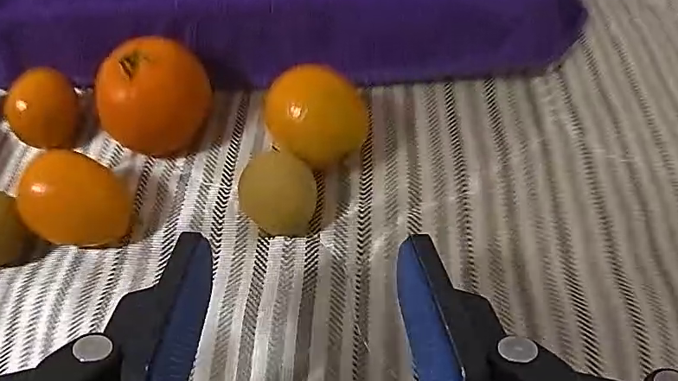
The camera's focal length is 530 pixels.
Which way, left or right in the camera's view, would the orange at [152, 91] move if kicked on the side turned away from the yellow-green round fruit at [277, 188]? right
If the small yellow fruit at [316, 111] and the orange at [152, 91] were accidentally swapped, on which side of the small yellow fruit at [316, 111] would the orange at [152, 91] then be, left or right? right
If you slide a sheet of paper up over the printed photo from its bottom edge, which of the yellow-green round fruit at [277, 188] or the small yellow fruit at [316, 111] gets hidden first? the yellow-green round fruit
